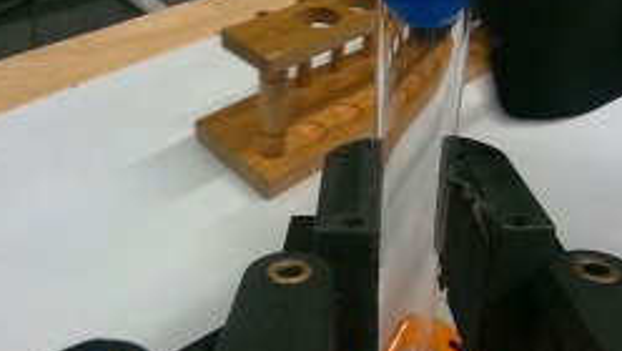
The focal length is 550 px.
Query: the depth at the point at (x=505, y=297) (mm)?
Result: 77 millimeters
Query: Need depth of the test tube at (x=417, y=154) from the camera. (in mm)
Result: 76 millimeters
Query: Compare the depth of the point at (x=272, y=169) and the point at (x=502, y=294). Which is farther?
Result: The point at (x=272, y=169)
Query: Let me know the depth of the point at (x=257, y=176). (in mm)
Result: 294 millimeters
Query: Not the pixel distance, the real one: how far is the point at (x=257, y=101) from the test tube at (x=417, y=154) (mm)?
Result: 268 millimeters
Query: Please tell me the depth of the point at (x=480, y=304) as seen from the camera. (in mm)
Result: 79 millimeters
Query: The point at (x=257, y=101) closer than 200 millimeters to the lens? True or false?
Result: False
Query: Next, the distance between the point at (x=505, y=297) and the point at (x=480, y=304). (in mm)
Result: 4 millimeters
